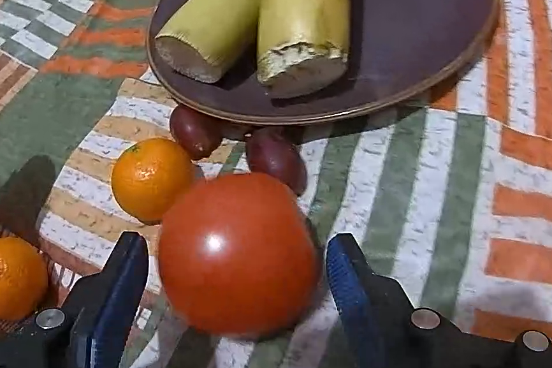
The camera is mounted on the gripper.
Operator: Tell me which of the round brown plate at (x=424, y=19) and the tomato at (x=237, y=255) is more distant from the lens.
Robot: round brown plate
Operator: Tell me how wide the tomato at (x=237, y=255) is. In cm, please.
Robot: 4.4
